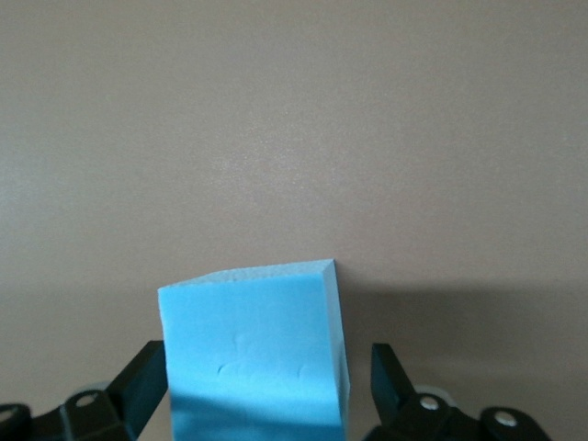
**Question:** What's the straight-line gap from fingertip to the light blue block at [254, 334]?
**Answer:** That's about 5.7 cm.

